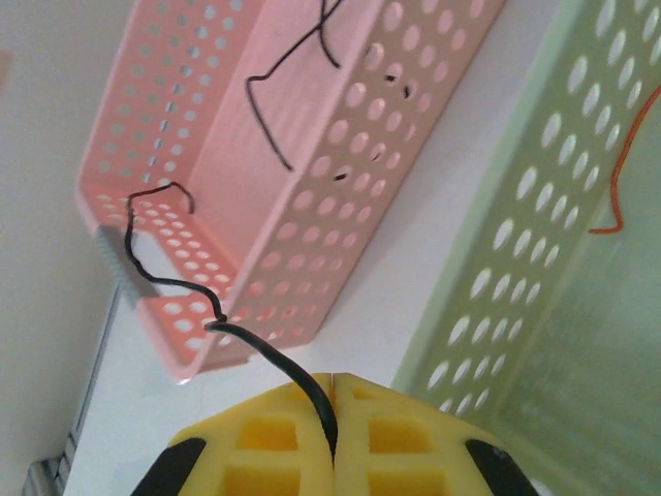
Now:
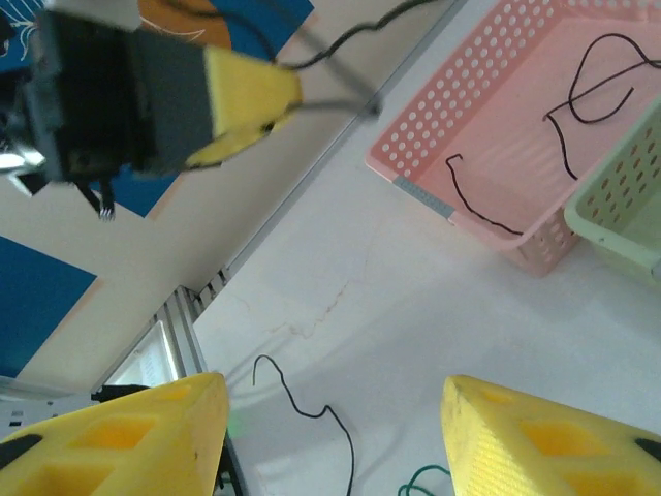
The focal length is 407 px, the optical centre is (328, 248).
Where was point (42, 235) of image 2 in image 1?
out of view
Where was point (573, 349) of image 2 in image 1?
out of view
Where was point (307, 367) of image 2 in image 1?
out of view
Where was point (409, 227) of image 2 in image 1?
[239, 388]
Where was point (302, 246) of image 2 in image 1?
[130, 411]
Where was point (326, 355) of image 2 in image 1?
out of view
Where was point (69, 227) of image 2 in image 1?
out of view
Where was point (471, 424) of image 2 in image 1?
on the gripper
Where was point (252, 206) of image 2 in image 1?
[75, 332]
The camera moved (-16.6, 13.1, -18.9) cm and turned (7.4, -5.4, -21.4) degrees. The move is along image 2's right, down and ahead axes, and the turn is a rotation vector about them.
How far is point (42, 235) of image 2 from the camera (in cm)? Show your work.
Match in image 1: out of view, so can't triangulate
Depth ≈ 57.7 cm
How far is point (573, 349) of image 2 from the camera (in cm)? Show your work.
Match in image 1: out of view, so can't triangulate
Depth ≈ 30.7 cm
